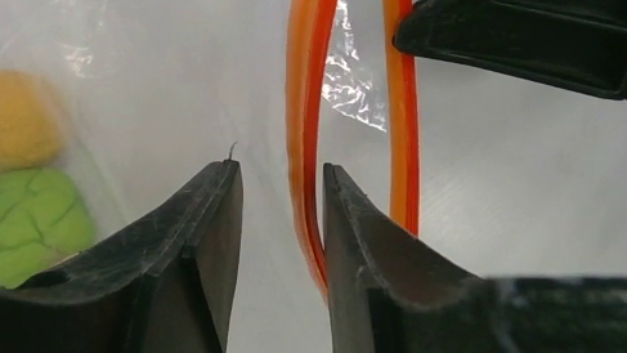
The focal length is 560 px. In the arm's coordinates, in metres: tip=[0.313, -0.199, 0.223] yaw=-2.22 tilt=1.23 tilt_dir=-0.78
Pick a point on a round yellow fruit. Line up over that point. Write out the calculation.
Round yellow fruit: pixel (3, 133)
Spot straight below the gripper: (173, 240)
Error right in the picture ≈ -0.100 m
Error up in the picture ≈ 0.051 m
Picture right, in the arm's axes = (cos(yaw), sin(yaw)) = (cos(-2.22), sin(-2.22)) = (-0.605, -0.797)
Picture up, in the arm's axes = (-sin(yaw), cos(yaw)) = (0.797, -0.605)
Move = error right × picture right + error up × picture up = -0.100 × (-0.605, -0.797) + 0.051 × (0.797, -0.605) = (0.101, 0.049) m
Goal = tip + move = (0.313, -0.199) + (0.101, 0.049) = (0.414, -0.150) m
Distance to move = √(0.101² + 0.049²) = 0.112 m
Lined up before the move (within 0.02 m)? 0.112 ≥ 0.02, so no
